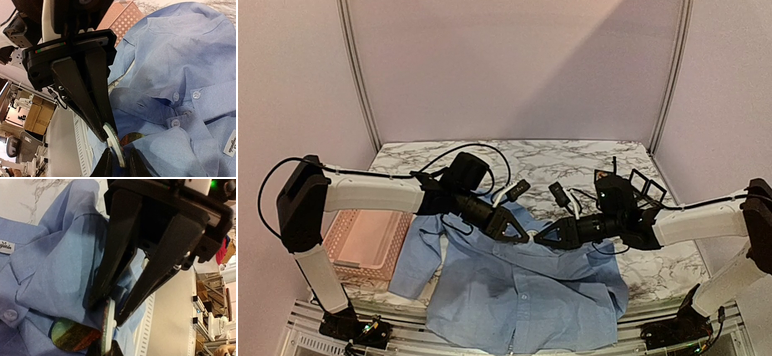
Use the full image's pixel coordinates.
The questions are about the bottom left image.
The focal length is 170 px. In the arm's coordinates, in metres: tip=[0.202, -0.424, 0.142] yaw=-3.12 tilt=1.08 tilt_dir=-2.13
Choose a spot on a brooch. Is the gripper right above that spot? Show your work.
Brooch: pixel (107, 327)
Going straight down, the gripper lands at: (27, 333)
Error right in the image ≈ -0.012 m, ignoring height (the point only appears right of the landing spot because of the viewpoint)
Error up in the image ≈ 0.012 m
Image right, in the arm's axes = (cos(yaw), sin(yaw)) = (cos(-3.12), sin(-3.12)) = (-1.000, -0.022)
Image up, in the arm's axes = (-sin(yaw), cos(yaw)) = (0.022, -1.000)
Move = error right × image right + error up × image up = -0.012 × (-1.000, -0.022) + 0.012 × (0.022, -1.000) = (0.012, -0.012) m
New position = tip + move = (0.202, -0.424) + (0.012, -0.012) = (0.214, -0.436) m
Length of the move = √(0.012² + (-0.012)²) = 0.017 m
Lined up (within 0.02 m)? 0.017 < 0.02, so yes
